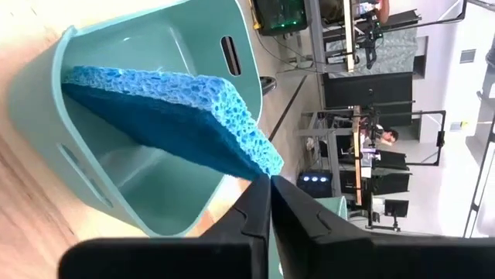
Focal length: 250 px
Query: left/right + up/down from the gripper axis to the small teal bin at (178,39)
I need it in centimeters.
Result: 6.6 to the left, 6.4 up
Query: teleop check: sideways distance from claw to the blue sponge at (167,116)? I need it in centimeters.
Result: 4.3 to the left
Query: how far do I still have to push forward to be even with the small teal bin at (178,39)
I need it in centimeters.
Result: 11.5
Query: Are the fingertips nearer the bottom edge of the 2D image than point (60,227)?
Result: no
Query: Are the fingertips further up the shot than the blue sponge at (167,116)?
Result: no
